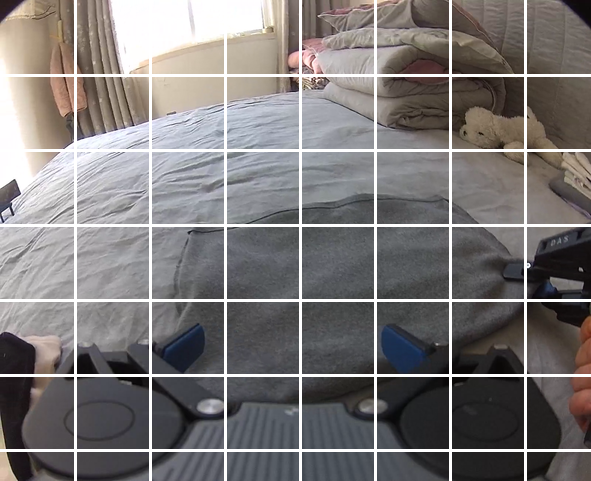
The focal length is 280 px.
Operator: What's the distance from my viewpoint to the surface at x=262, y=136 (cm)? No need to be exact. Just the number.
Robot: 66
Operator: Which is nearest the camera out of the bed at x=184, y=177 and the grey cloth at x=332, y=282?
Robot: grey cloth
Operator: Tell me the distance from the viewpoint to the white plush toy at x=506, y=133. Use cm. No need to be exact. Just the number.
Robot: 48
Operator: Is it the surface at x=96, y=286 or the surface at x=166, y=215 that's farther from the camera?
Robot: surface at x=166, y=215
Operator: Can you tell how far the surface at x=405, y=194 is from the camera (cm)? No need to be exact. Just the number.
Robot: 39
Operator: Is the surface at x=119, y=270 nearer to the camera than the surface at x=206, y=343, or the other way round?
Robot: surface at x=206, y=343
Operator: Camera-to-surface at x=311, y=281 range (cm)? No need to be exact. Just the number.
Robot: 25
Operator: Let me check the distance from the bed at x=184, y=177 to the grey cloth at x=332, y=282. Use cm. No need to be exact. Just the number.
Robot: 39
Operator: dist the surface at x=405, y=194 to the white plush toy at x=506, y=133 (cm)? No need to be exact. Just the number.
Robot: 45
